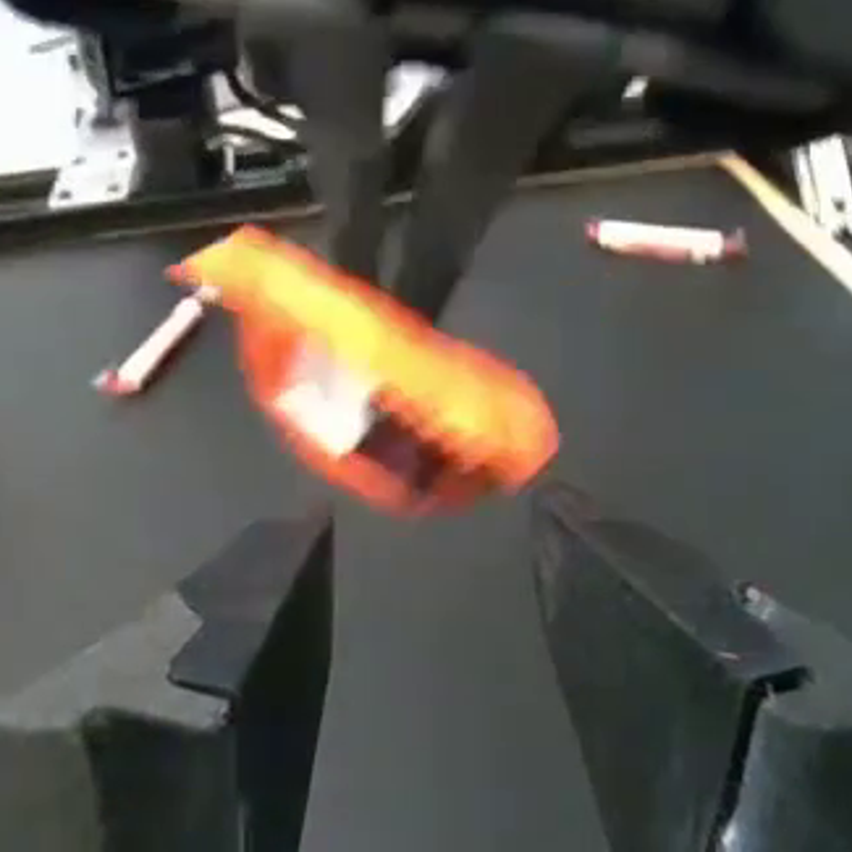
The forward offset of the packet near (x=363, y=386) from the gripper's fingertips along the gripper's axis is 0.015 meters.
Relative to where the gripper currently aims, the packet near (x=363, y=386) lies 0.009 meters to the left and 0.015 meters up.
